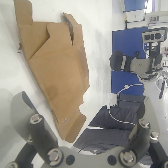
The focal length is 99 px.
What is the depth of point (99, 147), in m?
0.771
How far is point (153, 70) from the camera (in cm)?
28.3
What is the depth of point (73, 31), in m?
0.178
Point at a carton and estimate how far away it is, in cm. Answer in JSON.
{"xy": [55, 65], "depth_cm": 15.2}
